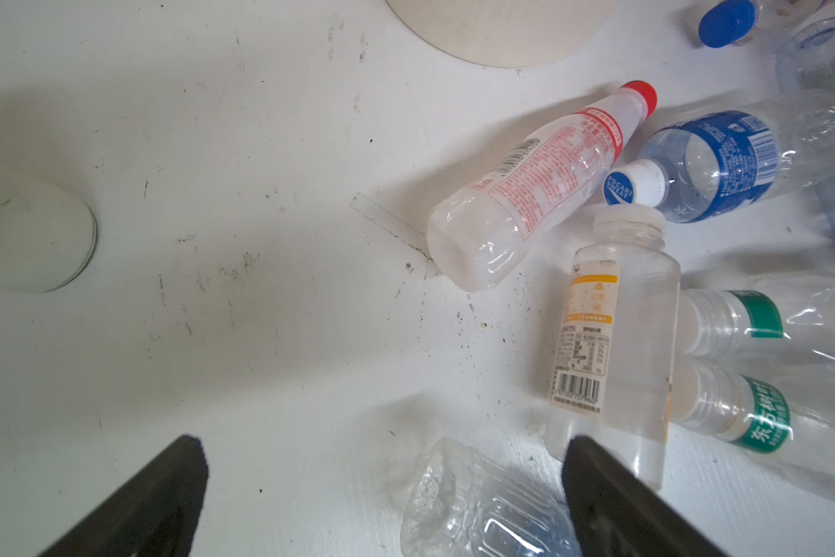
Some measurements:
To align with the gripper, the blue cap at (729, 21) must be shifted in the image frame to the left.
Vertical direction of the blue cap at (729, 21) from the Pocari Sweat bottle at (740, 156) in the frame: up
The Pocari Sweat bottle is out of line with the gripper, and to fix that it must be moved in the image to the left.
